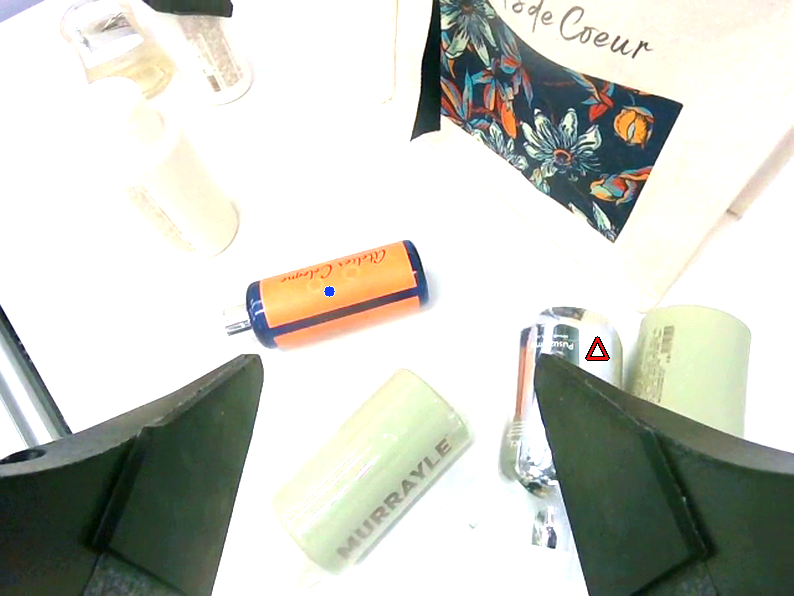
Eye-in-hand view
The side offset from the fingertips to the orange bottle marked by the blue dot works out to 52 mm left.
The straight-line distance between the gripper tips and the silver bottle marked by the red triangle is 207 mm.
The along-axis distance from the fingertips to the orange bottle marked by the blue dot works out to 160 mm.
